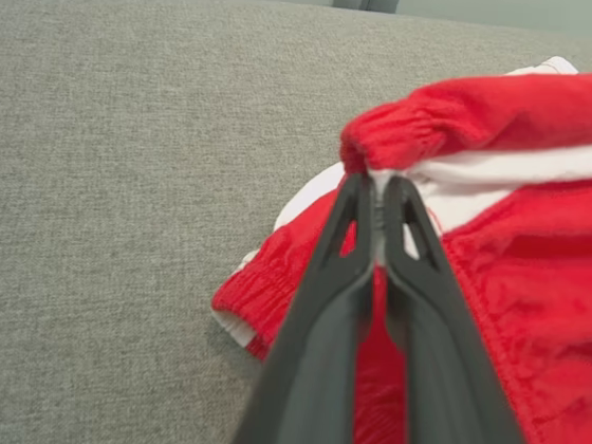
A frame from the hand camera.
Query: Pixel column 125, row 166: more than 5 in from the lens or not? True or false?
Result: True
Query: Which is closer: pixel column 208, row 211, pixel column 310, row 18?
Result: Pixel column 208, row 211
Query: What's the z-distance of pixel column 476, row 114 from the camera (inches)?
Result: Approximately 5.8 in
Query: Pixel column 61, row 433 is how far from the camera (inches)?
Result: Approximately 6.0 in
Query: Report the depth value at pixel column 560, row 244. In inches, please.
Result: Approximately 6.4 in
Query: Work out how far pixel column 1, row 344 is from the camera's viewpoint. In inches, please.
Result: Approximately 6.6 in
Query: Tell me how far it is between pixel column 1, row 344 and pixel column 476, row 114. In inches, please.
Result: Approximately 6.3 in
